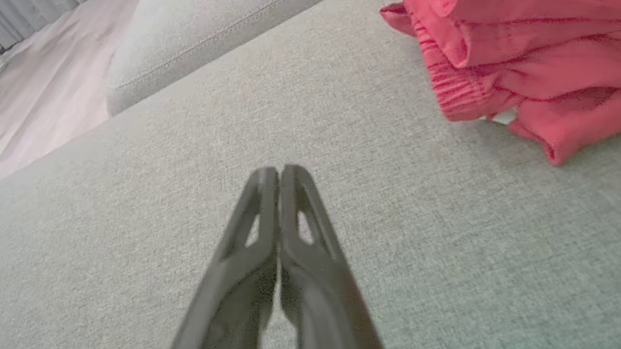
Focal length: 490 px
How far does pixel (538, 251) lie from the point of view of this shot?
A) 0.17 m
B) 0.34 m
A
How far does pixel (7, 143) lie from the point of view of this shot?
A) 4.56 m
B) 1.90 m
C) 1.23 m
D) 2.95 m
B
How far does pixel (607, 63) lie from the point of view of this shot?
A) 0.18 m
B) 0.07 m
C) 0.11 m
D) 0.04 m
A
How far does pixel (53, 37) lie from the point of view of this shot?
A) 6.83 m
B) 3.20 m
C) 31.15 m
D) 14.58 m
B
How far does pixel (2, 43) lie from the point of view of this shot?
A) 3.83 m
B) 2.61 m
A
